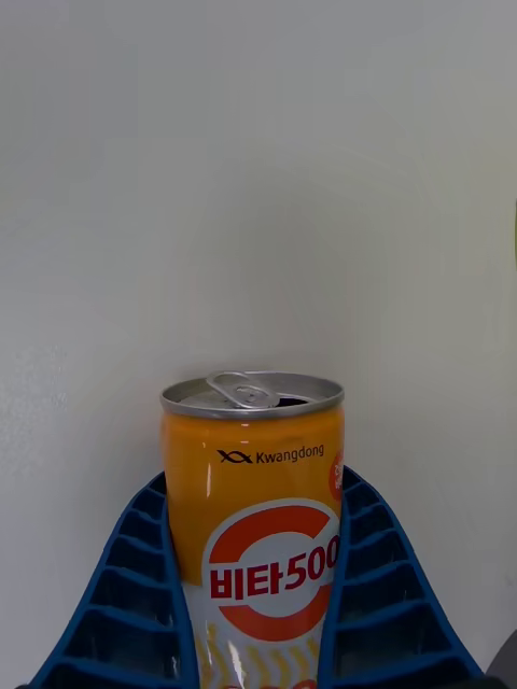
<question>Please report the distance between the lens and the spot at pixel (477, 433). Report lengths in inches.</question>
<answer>7.4 in</answer>
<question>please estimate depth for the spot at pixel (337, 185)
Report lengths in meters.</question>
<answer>0.156 m</answer>
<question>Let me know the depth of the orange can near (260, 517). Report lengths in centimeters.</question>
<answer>10.1 cm</answer>
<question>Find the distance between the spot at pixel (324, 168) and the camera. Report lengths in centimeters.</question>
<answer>15.4 cm</answer>
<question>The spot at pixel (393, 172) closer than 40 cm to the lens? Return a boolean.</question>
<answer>True</answer>
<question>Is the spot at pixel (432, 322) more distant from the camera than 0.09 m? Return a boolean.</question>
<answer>True</answer>
